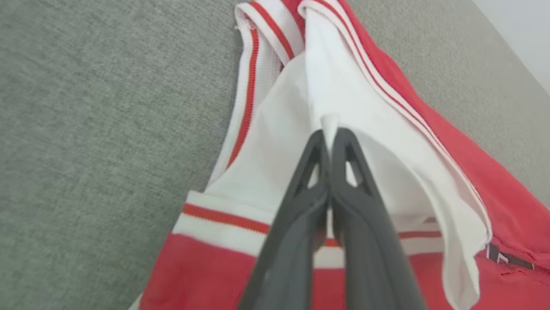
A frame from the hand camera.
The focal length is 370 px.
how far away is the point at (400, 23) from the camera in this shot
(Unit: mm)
about 251 mm
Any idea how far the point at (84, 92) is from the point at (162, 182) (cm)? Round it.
about 4 cm
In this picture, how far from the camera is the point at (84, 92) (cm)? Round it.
about 13 cm
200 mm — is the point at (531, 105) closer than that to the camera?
no
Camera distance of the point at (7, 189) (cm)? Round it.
about 12 cm
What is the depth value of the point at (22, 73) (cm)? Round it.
about 12 cm
